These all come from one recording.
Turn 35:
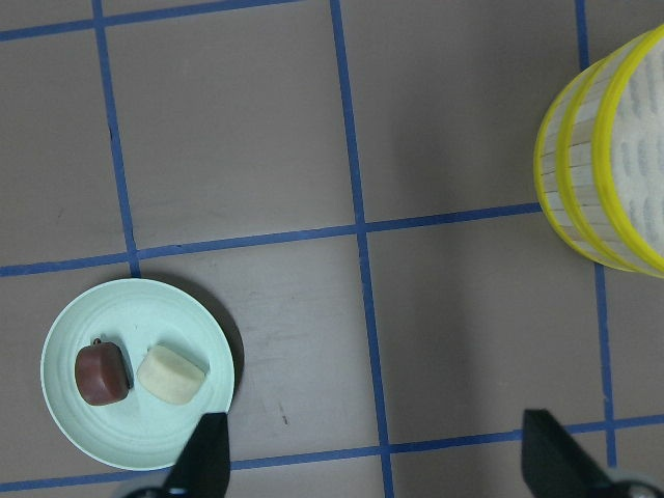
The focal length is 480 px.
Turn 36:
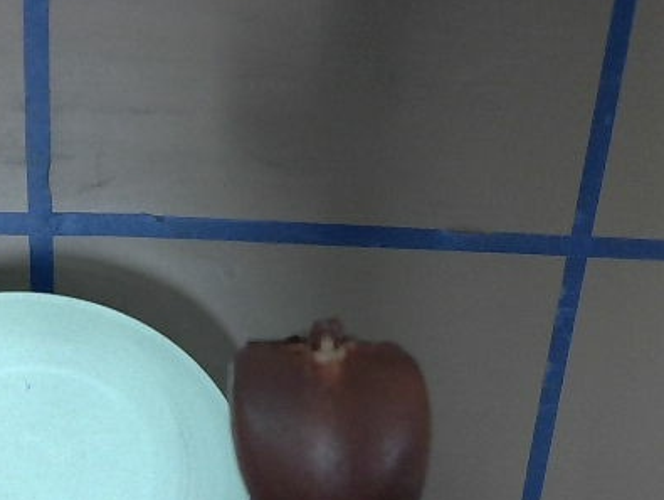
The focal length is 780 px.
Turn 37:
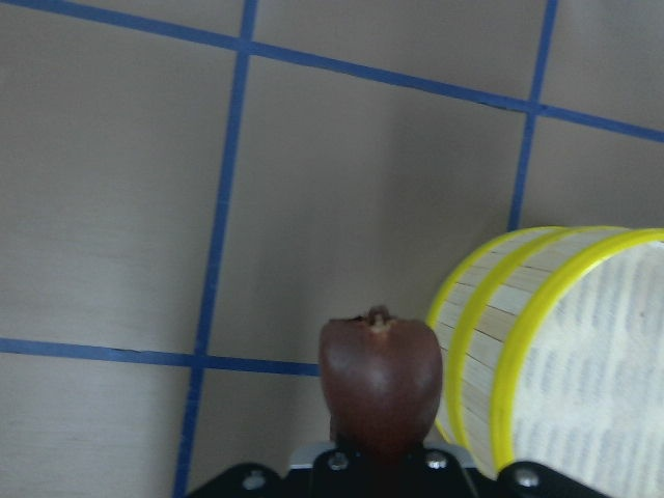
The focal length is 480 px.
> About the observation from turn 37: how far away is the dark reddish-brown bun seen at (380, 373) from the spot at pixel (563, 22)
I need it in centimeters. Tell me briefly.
Roughly 41.3cm in a straight line.
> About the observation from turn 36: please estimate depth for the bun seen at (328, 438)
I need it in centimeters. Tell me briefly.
That's 11.9cm.
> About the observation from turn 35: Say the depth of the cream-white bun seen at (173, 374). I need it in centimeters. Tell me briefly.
Depth: 47.4cm.
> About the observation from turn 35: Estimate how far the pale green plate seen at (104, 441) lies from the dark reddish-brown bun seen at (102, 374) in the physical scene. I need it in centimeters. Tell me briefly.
Looks like 8.9cm.
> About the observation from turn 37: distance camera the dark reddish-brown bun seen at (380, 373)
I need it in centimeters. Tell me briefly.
It's 11.4cm away.
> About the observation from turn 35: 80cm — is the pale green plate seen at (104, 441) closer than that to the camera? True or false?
True.
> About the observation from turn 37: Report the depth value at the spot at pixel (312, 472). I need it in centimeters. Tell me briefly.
That's 11.1cm.
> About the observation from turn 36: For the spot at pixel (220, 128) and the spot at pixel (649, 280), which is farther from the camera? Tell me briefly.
The spot at pixel (649, 280).
